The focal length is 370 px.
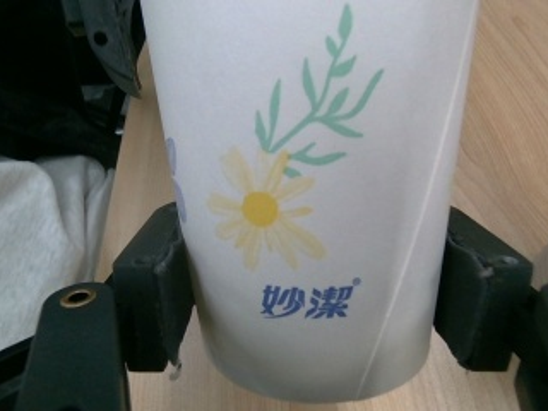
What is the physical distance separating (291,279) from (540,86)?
30.1cm

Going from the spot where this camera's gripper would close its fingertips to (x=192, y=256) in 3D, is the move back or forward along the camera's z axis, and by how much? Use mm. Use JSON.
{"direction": "back", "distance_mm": 43}

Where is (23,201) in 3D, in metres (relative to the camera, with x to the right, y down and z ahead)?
(-0.160, -0.003, 0.236)

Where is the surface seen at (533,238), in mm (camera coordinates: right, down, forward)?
(145, 19, 207)

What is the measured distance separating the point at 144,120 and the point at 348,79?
308 millimetres

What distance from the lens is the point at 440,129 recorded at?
0.055 m

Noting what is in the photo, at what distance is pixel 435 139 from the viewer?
5.5 centimetres

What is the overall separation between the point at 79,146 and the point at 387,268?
335mm

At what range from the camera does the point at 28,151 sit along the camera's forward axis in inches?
12.52

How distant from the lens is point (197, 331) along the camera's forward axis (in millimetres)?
210

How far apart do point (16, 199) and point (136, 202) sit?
2.89 inches

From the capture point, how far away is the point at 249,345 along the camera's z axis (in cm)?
6.9

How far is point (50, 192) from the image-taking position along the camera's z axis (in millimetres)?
248

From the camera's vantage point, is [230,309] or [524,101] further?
[524,101]

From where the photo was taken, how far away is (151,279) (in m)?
0.062

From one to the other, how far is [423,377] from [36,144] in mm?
338

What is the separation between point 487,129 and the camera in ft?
0.840

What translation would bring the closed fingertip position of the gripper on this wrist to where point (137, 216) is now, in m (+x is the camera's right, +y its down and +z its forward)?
(-0.106, 0.002, 0.153)

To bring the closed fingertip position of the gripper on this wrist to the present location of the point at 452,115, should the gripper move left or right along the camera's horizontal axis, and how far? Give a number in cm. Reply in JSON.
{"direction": "right", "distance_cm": 1.8}

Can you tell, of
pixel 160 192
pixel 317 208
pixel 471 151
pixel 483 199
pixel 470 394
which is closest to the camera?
pixel 317 208

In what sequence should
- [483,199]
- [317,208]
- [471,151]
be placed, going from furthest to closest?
1. [471,151]
2. [483,199]
3. [317,208]

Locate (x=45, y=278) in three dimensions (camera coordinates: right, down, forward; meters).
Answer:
(-0.129, 0.041, 0.208)

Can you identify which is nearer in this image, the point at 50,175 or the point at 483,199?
the point at 483,199

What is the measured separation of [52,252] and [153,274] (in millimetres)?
191

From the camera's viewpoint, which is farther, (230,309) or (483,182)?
(483,182)

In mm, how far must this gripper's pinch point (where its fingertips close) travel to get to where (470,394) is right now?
130

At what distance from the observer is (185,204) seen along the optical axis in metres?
0.064
